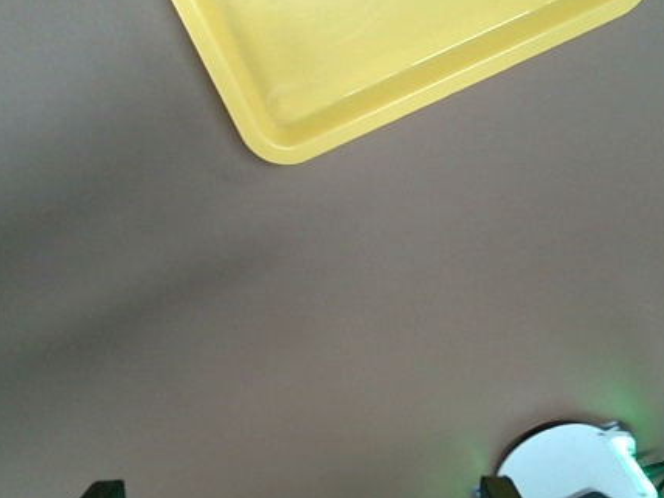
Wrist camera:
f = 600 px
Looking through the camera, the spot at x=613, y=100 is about 0.503 m away.
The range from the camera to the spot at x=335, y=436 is 0.614 m.
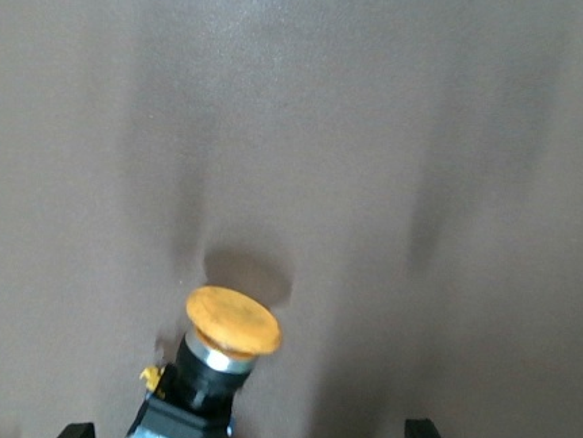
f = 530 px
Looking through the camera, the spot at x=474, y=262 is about 0.211 m away.
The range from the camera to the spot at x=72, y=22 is 0.194 m.
